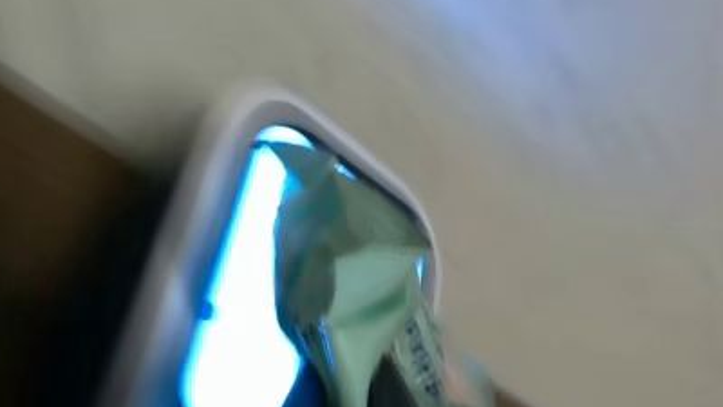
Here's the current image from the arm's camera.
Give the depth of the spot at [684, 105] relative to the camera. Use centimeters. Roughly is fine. 28
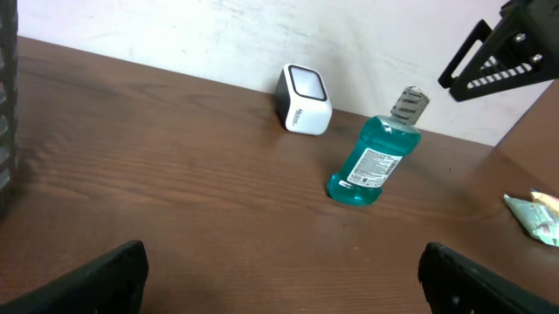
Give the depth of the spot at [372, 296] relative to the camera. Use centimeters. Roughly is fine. 30
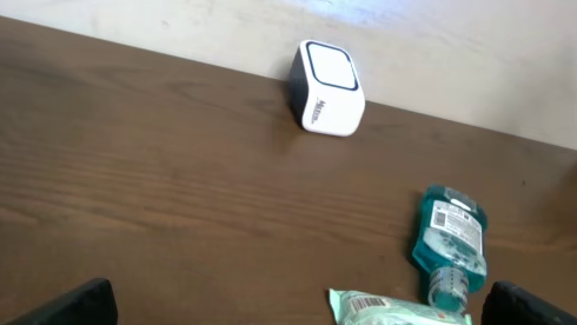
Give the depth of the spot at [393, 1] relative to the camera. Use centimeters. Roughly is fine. 59
